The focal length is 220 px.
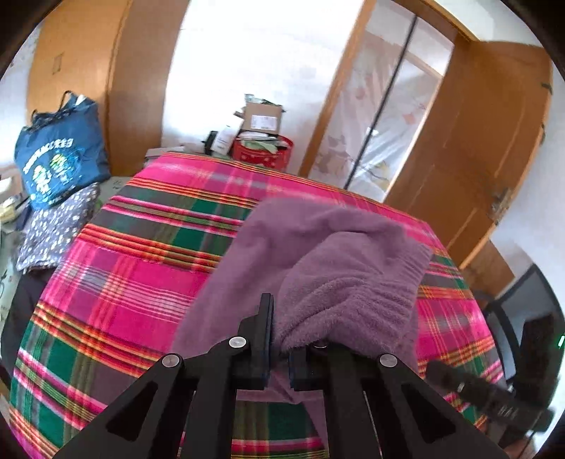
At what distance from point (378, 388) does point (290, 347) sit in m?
0.039

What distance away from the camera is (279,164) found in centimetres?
105.8

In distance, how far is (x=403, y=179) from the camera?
1.477 metres

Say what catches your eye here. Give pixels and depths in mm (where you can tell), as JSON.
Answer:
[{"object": "cardboard box", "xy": [263, 118], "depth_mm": 1000}, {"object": "red basket", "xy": [262, 155], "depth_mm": 976}, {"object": "wooden door", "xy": [477, 141]}, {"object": "purple knitted sweater", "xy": [328, 261]}, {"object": "blue bag", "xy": [60, 155]}]

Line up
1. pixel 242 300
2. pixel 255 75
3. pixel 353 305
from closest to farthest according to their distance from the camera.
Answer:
1. pixel 353 305
2. pixel 242 300
3. pixel 255 75

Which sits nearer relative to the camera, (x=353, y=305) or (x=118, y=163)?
(x=353, y=305)

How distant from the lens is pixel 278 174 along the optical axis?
1.551 feet

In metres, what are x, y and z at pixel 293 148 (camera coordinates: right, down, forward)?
(0.071, -0.567, 1.231)

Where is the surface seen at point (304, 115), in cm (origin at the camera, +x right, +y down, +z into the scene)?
(13.0, -73.0, 109.2)

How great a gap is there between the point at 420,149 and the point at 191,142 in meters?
1.611

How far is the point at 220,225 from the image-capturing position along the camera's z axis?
0.293 metres

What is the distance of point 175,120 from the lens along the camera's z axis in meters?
1.073

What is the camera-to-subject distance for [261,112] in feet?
3.243

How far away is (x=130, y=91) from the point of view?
2.035 ft

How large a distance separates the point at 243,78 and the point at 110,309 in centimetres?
124.7

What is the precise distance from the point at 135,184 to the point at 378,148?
1.656 metres

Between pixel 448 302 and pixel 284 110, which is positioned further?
pixel 284 110

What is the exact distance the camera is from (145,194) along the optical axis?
29.6 centimetres
